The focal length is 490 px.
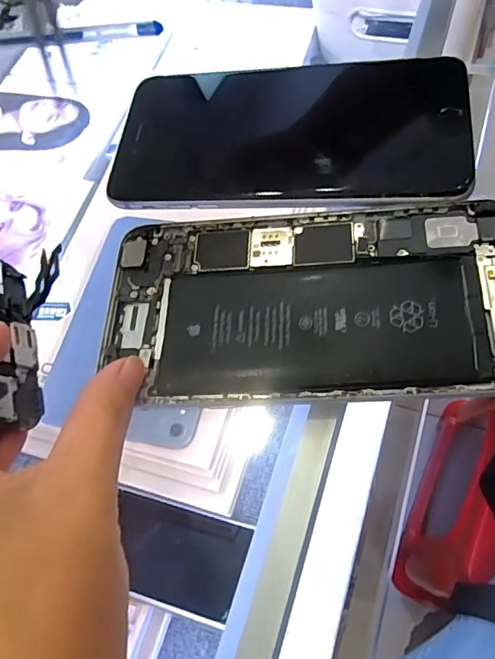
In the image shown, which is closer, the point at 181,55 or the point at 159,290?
the point at 159,290

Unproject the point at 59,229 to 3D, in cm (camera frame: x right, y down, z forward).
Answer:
(-18.4, -10.5, 52.7)

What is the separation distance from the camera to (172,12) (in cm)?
58.1

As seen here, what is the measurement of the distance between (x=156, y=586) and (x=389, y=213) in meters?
0.352

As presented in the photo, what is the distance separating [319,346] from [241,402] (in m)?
0.034

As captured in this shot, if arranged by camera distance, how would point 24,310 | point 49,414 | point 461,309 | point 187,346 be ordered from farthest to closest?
point 49,414 → point 24,310 → point 187,346 → point 461,309

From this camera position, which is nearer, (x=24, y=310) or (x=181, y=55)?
(x=24, y=310)

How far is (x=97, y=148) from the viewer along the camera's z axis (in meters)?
0.564

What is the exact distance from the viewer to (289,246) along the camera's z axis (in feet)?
0.630

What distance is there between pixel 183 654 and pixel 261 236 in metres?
0.362

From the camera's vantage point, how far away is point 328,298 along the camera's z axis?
0.586 ft

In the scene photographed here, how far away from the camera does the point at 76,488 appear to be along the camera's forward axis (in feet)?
0.458

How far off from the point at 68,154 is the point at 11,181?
6.5 centimetres

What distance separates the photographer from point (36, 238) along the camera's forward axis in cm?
53.4

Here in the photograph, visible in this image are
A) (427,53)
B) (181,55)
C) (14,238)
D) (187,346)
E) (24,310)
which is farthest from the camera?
(181,55)

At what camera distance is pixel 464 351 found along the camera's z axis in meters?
0.159

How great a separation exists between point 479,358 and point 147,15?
60.6 cm

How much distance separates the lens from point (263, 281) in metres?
0.189

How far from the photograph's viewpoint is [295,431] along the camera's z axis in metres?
0.181

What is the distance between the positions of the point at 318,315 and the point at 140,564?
32.9 centimetres

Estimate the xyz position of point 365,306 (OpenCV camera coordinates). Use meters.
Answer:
(0.045, -0.009, 0.174)

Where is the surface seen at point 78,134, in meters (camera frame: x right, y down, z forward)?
(-0.185, -0.226, 0.581)
